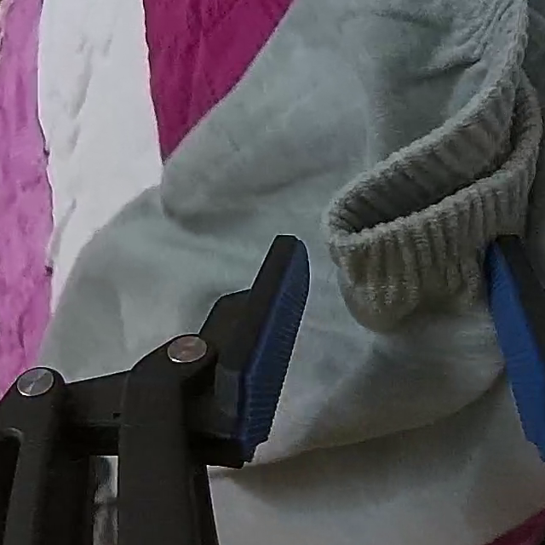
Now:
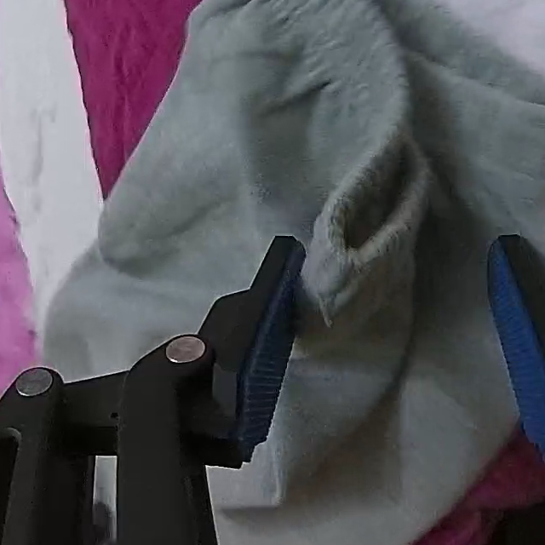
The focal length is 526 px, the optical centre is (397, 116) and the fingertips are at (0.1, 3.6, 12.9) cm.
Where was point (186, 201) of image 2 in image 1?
[281, 162]
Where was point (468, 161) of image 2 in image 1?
out of view
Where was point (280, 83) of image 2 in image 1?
[426, 51]
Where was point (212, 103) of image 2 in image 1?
[325, 61]
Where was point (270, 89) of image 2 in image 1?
[413, 57]
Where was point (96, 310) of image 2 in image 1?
[141, 260]
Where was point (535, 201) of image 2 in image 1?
out of view
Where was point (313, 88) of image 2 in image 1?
[458, 64]
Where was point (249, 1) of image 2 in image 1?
out of view
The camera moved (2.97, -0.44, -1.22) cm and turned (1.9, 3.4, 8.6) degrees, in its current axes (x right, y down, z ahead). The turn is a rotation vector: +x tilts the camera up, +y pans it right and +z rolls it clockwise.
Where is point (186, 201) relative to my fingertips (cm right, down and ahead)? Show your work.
In image 1: (281, 162)
Lens distortion: too large to triangulate
Estimated depth ≈ 17.3 cm
Right of the camera ≈ -7.4 cm
Down from the camera ≈ 3.0 cm
From the fingertips = (right, down, depth) − fingertips = (-7.4, 3.0, 17.3) − (0.1, 3.6, 12.9) = (-7.5, -0.6, 4.4) cm
Is that point where the fingertips would close? no
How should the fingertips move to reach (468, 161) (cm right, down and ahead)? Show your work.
In image 1: out of view, so can't triangulate
Estimated depth ≈ 12.9 cm
Right of the camera = (x − centre x) × depth / focal length = (468 − 397) × 12.9 / 526 = 1.7 cm
Down from the camera = (y − centre y) × depth / focal length = (161 − 116) × 12.9 / 526 = 1.1 cm
From the fingertips = (right, down, depth) − fingertips = (1.7, 1.1, 12.9) − (0.1, 3.6, 12.9) = (1.6, -2.5, 0.0) cm
Is that point where the fingertips would close? no
